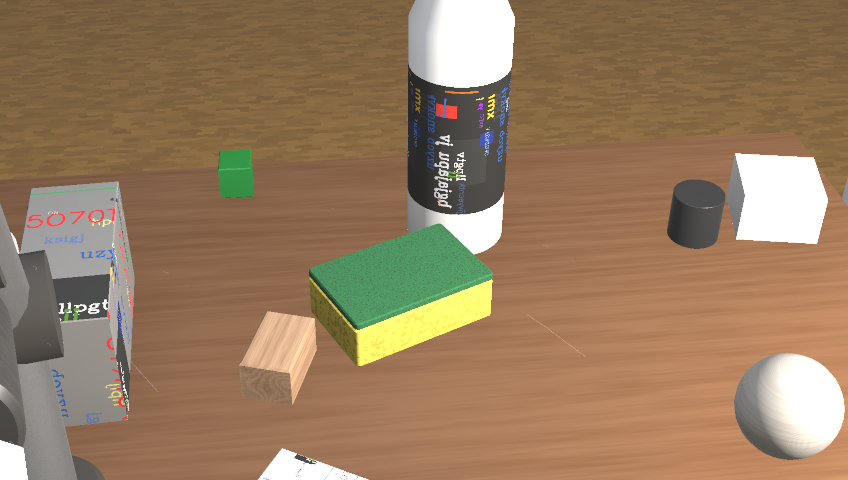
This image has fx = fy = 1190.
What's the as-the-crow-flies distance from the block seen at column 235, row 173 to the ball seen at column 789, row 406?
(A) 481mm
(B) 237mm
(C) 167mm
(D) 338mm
(A) 481mm
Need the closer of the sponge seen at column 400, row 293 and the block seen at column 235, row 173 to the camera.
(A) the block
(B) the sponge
(B) the sponge
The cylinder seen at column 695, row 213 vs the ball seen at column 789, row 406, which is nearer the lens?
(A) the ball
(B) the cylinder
(A) the ball
